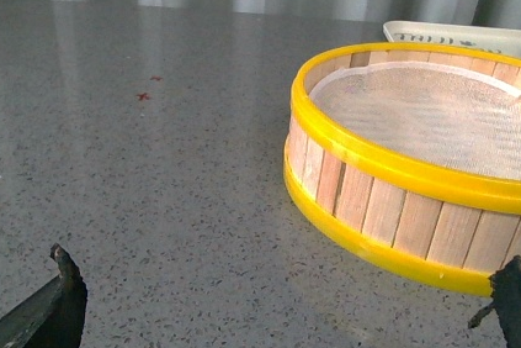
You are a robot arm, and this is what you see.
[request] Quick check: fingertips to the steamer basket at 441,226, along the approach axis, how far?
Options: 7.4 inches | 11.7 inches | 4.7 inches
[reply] 4.7 inches
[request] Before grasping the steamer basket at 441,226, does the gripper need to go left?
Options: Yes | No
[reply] No
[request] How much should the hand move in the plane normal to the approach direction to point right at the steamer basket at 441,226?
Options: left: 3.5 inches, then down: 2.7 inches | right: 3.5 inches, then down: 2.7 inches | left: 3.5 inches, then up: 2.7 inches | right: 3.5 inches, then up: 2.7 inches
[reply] right: 3.5 inches, then down: 2.7 inches
